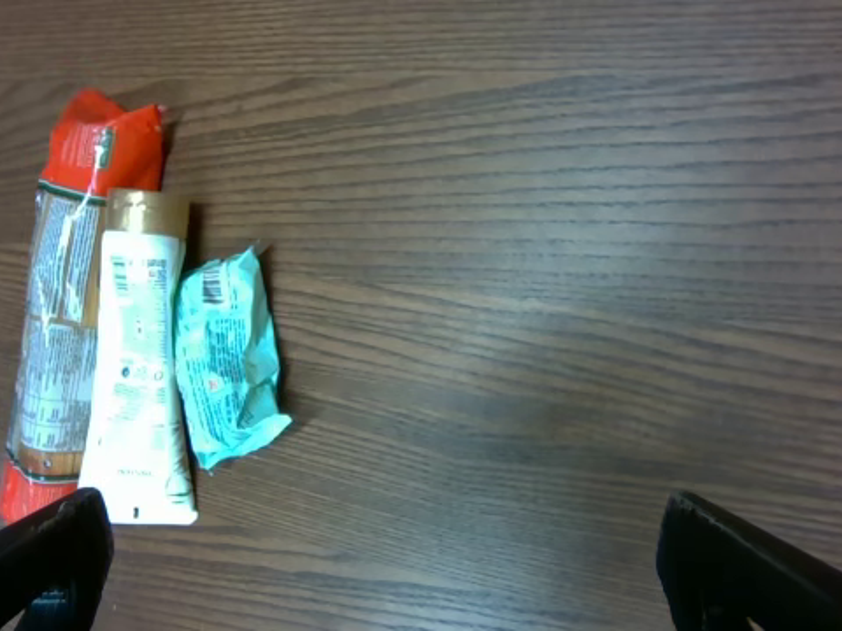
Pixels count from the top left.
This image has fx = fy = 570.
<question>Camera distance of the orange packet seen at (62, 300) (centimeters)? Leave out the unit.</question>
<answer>35.5</answer>
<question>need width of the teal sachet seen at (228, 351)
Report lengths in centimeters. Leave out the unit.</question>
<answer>6.2</answer>
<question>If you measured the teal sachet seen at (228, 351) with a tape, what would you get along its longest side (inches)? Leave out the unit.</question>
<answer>4.5</answer>
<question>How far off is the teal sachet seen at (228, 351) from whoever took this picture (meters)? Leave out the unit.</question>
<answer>0.334</answer>
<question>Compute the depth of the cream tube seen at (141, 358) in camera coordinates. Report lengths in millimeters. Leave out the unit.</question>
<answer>340</answer>
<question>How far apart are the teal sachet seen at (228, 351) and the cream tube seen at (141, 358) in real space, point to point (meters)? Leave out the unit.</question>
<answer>0.055</answer>
